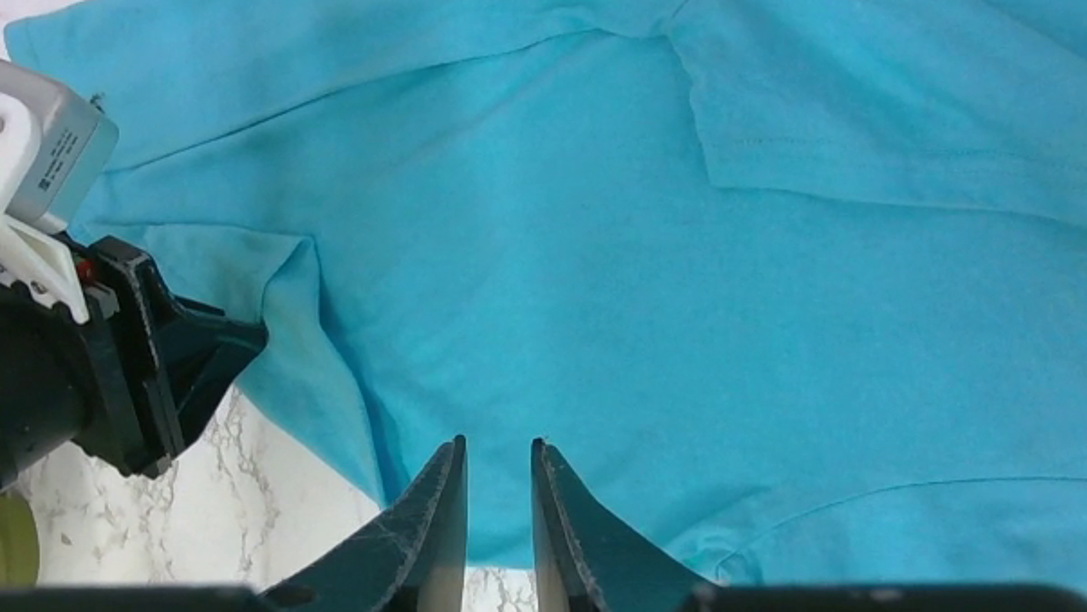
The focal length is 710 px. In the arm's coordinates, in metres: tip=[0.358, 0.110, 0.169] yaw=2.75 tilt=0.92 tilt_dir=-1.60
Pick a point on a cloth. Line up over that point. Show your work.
Cloth: pixel (712, 206)
Where the gripper would land: (658, 401)
Gap right in the picture ≈ 0.022 m
Gap up in the picture ≈ 0.077 m
Picture right, in the arm's axes = (cos(yaw), sin(yaw)) = (cos(2.75), sin(2.75)) = (-0.924, 0.382)
Picture up, in the arm's axes = (-sin(yaw), cos(yaw)) = (-0.382, -0.924)
Move = gap right × picture right + gap up × picture up = 0.022 × (-0.924, 0.382) + 0.077 × (-0.382, -0.924) = (-0.050, -0.063) m
Target = tip + move = (0.358, 0.110) + (-0.050, -0.063) = (0.308, 0.047) m
Distance to move = √((-0.050)² + (-0.063)²) = 0.080 m
Lined up before the move (within 0.02 m)? 0.080 ≥ 0.02, so no
